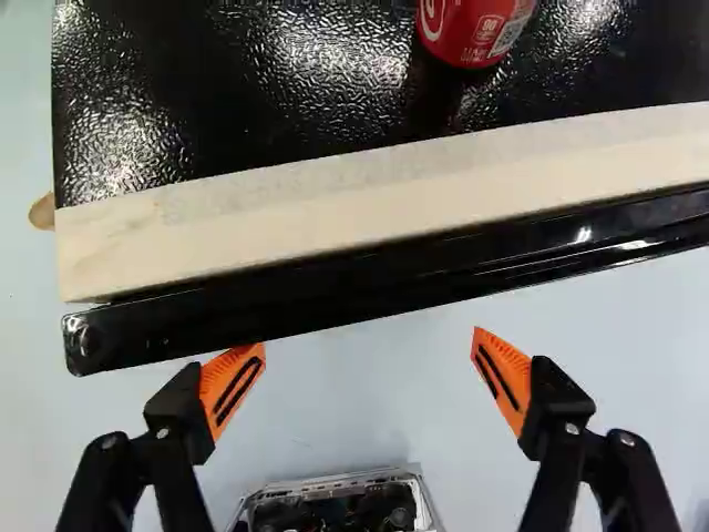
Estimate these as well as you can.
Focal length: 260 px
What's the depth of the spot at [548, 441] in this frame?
4.0 inches
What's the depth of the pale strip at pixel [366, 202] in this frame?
5.6 inches
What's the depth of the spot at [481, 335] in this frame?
6.5 inches
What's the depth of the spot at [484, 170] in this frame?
5.8 inches
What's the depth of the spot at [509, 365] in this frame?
5.4 inches
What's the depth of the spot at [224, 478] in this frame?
33.9 inches
